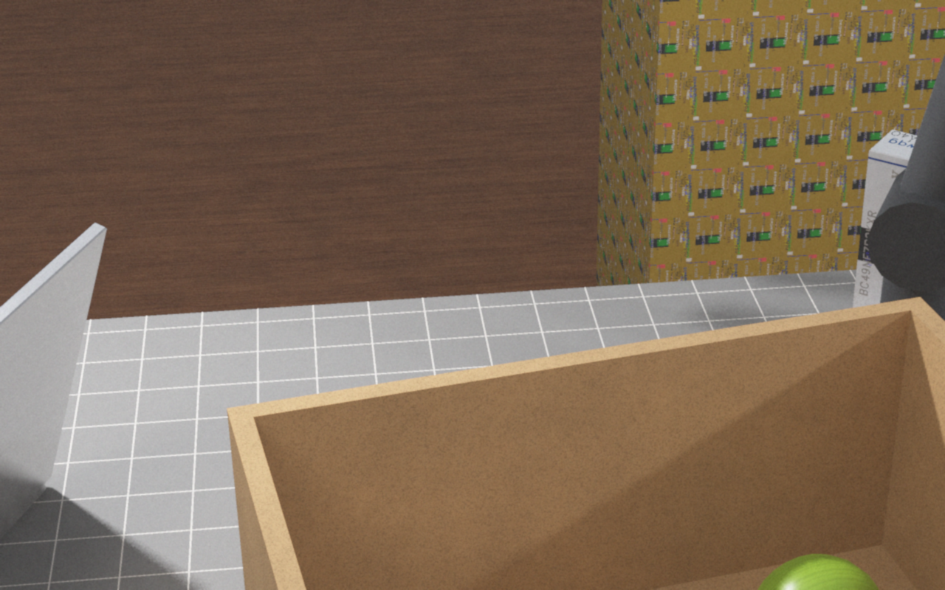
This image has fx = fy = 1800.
- camera to the spot at (46, 268) distance pls
Answer in a sentence.
- I'd estimate 1007 millimetres.
- Say how much deeper the spot at (341, 4) sits than the spot at (280, 370). Tell me briefly.
- 2893 millimetres, approximately.
- I want to know how far the spot at (57, 108) is from the spot at (280, 370). Answer in a sentence.
- They're about 2544 millimetres apart.
- Compared with the spot at (691, 405), is the spot at (57, 108) closer to the camera? Write 1 for yes and 0 for no.
- 0
